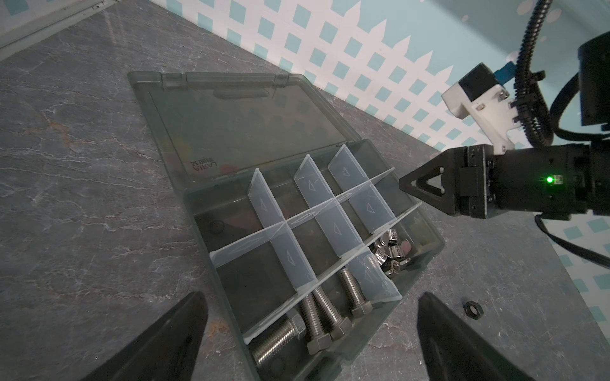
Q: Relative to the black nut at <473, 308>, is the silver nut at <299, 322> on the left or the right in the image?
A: left
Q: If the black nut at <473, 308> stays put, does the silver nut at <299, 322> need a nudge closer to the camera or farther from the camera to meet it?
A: farther
